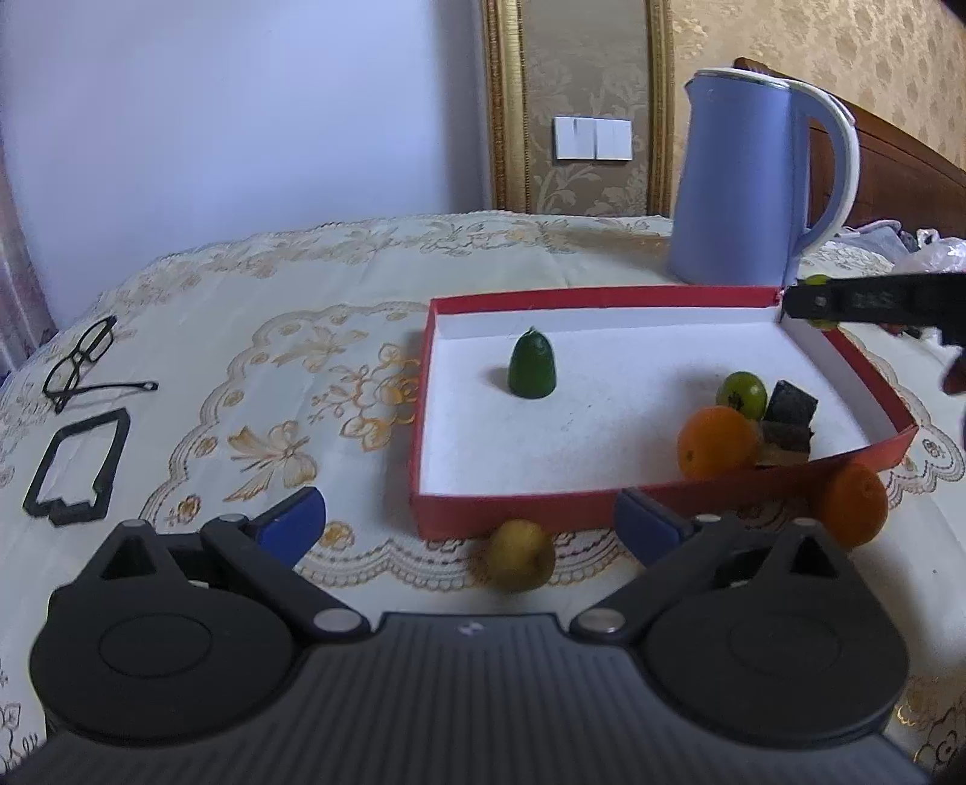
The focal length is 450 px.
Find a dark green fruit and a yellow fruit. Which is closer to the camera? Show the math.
Dark green fruit: pixel (532, 367), depth ≈ 26.9 cm
Yellow fruit: pixel (521, 556), depth ≈ 16.5 cm
Compare the depths: 16.5 < 26.9
Closer to the camera: yellow fruit
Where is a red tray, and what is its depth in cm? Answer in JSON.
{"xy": [727, 491], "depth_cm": 18.2}
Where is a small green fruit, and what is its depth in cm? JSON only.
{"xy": [741, 396], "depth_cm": 22.5}
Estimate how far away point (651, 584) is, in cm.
7.0
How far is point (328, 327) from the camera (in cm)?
37.4
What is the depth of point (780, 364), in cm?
28.9
